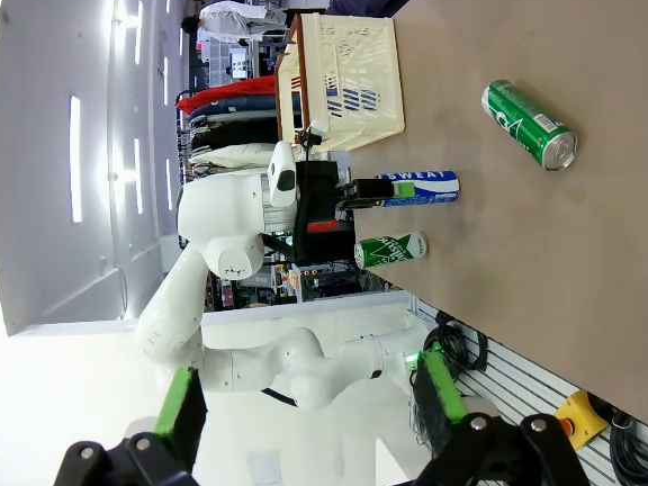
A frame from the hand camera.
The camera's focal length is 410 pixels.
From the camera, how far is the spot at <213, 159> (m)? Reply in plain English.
It's 1.94 m away.
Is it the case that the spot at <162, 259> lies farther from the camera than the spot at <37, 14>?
yes
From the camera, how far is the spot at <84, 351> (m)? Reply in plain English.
1.82 m or so.
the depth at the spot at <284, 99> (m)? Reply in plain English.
Looks like 1.09 m.
